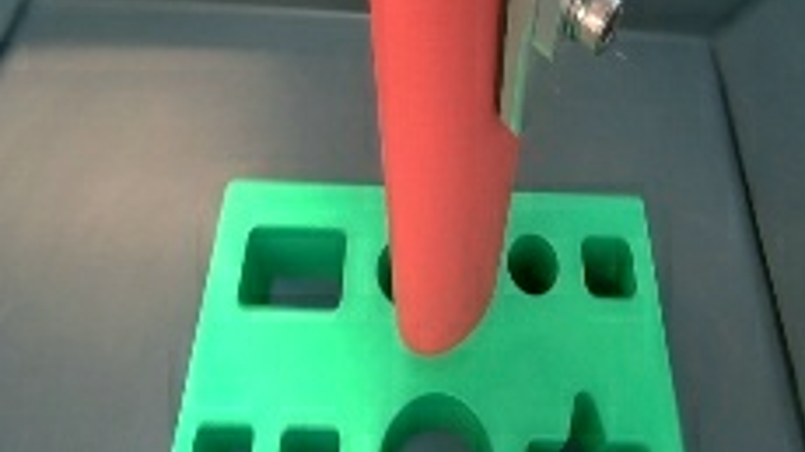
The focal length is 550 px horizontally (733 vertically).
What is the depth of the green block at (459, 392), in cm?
26.1
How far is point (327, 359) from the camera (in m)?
0.26
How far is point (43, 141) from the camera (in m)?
0.37
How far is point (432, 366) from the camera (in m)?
0.26
